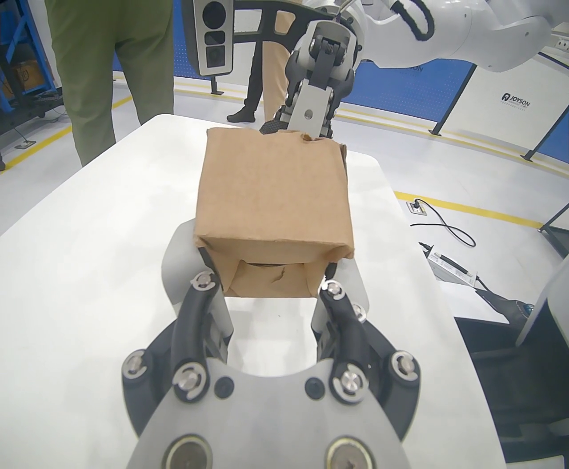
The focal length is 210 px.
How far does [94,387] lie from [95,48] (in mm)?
955

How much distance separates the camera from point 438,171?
197.9 cm

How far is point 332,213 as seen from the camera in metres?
0.100

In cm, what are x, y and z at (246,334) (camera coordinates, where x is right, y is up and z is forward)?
(-2.6, -9.8, 21.6)

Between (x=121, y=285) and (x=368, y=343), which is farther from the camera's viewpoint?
(x=121, y=285)

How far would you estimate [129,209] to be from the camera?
1.010 feet

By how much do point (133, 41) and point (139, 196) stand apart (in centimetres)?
73.1

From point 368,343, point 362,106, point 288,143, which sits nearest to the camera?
point 368,343

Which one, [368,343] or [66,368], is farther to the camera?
[66,368]

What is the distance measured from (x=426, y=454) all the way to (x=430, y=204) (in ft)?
6.070

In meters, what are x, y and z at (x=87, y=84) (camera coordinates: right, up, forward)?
(-0.635, 0.531, 0.673)

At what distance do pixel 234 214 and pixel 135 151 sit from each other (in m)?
0.436

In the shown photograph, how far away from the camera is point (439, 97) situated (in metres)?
2.412

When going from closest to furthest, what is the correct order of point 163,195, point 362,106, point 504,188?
point 163,195 < point 504,188 < point 362,106

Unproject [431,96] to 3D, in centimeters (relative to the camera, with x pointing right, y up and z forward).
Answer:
(193.0, 171.6, 242.4)

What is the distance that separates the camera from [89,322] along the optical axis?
199 millimetres

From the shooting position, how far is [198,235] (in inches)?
3.67

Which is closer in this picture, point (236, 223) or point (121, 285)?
point (236, 223)

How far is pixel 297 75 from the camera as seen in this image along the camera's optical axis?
0.144 metres

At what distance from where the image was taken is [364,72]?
2369 millimetres

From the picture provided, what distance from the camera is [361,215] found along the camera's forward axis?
0.385m

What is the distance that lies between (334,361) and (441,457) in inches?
8.85

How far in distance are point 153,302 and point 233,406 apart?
205 mm
